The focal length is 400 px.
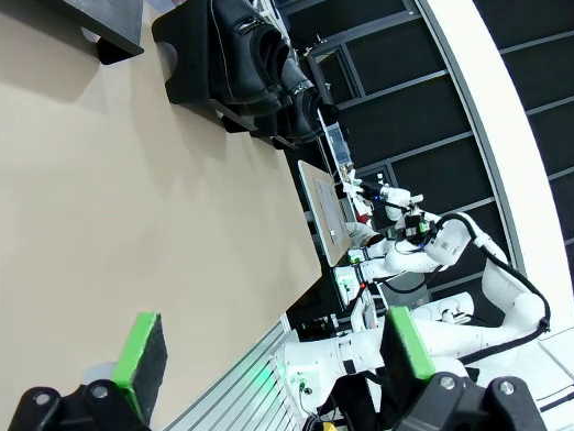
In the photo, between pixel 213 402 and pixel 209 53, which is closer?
pixel 209 53

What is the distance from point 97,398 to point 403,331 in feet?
0.33

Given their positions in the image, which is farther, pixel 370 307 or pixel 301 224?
pixel 370 307

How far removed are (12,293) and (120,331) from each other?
11.7 cm

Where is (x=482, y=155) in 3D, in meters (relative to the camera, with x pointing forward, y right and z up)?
(4.292, 2.307, 0.697)

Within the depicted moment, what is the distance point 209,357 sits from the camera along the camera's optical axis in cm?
45.7

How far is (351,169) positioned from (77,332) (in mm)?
4576

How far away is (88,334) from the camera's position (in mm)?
288

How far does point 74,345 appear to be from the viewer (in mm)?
270

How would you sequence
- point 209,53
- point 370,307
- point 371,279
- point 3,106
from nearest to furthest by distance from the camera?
1. point 3,106
2. point 209,53
3. point 371,279
4. point 370,307

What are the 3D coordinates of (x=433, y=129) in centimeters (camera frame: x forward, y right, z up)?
(447.6, 175.8, 102.3)

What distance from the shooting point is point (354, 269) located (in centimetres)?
219.3

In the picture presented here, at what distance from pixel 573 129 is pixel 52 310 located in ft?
16.77

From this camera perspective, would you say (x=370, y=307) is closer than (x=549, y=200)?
Yes

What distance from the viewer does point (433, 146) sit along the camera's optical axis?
4.47 meters

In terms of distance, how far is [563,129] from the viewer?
149.85 inches

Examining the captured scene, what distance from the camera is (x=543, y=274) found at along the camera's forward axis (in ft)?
12.88

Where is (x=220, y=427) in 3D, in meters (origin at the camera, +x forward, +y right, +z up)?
(0.661, -0.121, -0.393)

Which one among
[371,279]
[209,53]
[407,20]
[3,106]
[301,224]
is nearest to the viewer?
[3,106]

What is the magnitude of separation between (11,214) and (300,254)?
0.84 meters

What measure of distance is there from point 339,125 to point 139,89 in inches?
176.76

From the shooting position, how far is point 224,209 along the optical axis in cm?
65.6

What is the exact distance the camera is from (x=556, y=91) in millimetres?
3801
